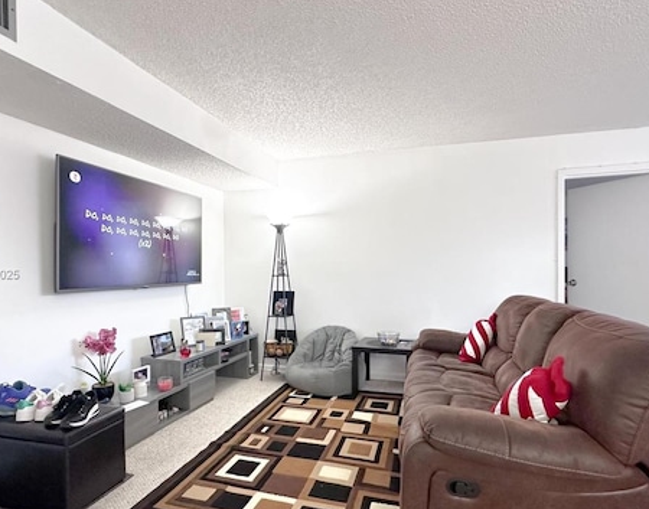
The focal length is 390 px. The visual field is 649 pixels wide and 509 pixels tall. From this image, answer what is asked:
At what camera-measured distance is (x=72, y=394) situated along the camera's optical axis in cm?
195

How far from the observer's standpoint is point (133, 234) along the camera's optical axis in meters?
2.93

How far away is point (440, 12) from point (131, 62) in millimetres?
1669

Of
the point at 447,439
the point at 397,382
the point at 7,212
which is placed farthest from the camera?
the point at 397,382

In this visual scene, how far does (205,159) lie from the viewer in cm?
316

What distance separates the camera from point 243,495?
1.92m

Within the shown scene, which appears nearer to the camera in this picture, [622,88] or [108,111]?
[108,111]

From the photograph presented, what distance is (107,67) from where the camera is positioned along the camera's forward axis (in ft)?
6.78

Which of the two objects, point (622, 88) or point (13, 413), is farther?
point (622, 88)

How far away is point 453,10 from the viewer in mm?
1892

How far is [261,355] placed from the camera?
4319 mm

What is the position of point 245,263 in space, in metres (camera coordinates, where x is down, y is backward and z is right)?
(0.11, -4.47, -0.92)

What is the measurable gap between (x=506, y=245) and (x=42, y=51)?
147 inches

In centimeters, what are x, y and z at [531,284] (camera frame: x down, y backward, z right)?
(30, -377, 191)

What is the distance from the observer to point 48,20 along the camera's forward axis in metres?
1.75

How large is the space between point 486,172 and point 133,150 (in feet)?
10.3

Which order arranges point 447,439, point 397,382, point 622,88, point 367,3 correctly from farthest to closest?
point 397,382 → point 622,88 → point 367,3 → point 447,439

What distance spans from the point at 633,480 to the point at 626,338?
494 millimetres

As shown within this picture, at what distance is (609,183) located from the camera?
161 inches

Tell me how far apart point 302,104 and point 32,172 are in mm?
1812

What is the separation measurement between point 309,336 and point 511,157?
2.60 meters

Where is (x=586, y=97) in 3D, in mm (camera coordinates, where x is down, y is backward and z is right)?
(-1086, -2928, 1816)

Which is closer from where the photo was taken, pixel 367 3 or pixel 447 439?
pixel 447 439
